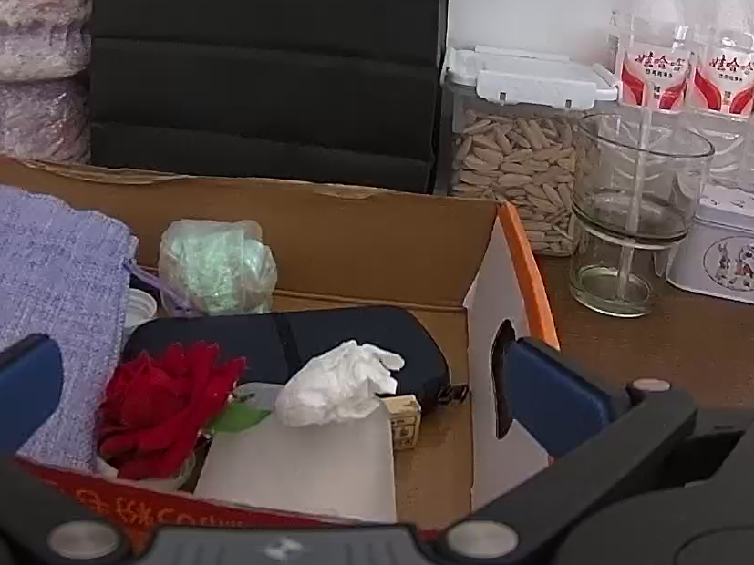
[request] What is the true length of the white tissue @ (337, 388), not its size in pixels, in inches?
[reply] approx. 1.8 in
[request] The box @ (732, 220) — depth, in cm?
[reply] approx. 37.4 cm
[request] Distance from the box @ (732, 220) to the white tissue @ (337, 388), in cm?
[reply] approx. 31.9 cm
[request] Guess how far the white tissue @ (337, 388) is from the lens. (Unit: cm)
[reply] approx. 21.7 cm
